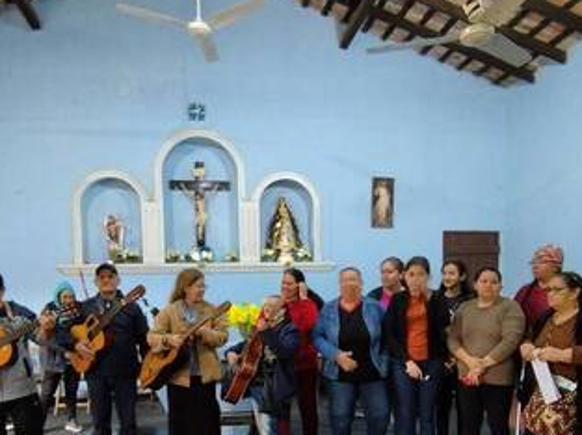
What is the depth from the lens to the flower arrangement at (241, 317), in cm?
377.3
